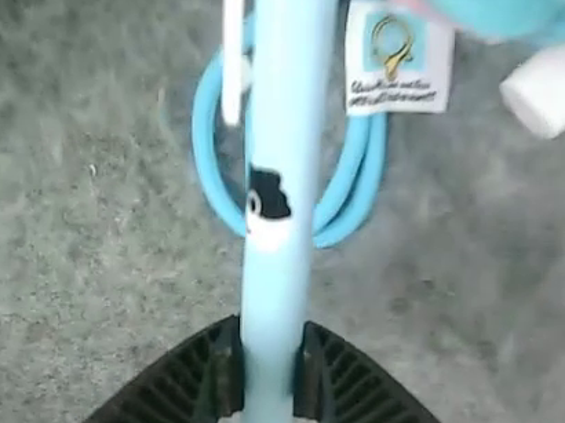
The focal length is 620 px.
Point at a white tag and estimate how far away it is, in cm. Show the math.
Pixel: (400, 50)
Edges: (345, 57), (452, 57)
Span in the image = 452 - 345 = 107 px
True span ≈ 2.9 cm
Depth = focal length × true span / span in the image = 620 × 2.9 / 107 = 16.8 cm
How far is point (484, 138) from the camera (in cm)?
17.5
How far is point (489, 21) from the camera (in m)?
0.113
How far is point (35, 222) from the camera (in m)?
0.173
